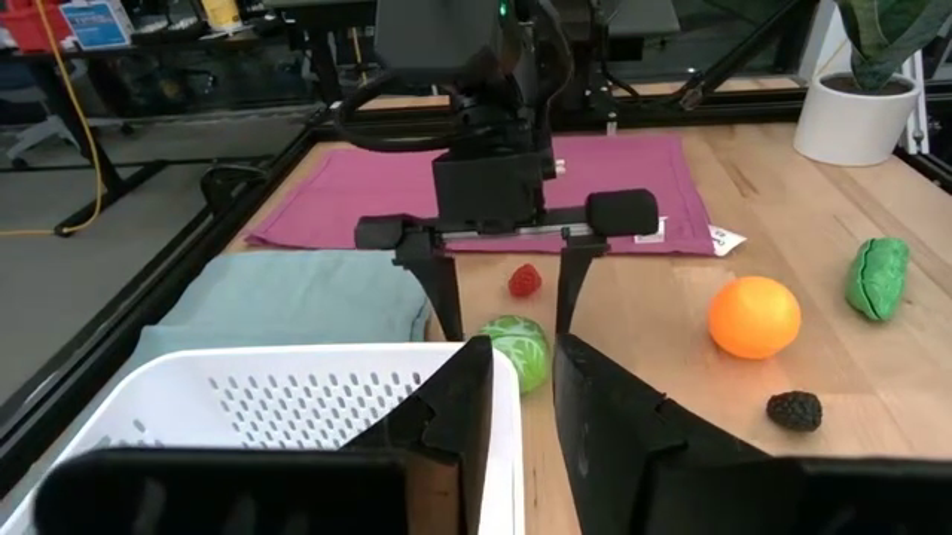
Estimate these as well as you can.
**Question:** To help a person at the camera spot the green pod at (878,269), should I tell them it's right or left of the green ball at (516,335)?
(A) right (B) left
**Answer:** (A) right

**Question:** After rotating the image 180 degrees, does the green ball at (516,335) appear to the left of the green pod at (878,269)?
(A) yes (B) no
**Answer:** (B) no

